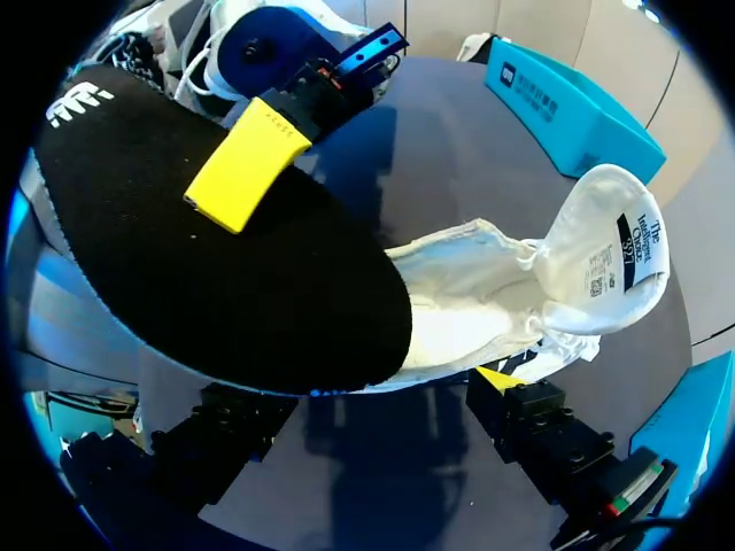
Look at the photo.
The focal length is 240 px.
What's the length of the vector from the insole at (231, 264) to the spot at (391, 390), in centimeters?
About 16.4 centimetres

The insole at (231, 264) and the spot at (485, 146): which one is nearer to the camera?
The insole at (231, 264)

Where along the depth axis is the spot at (492, 414), counting from the camera, in centimeters?
About 8.2 centimetres

Tell me how far into the scene the spot at (426, 85) sits, measured from the camera. Report lengths in centimeters.
About 39.2 centimetres

Quick one: depth of the spot at (391, 390), in centimeters?
About 18.4 centimetres

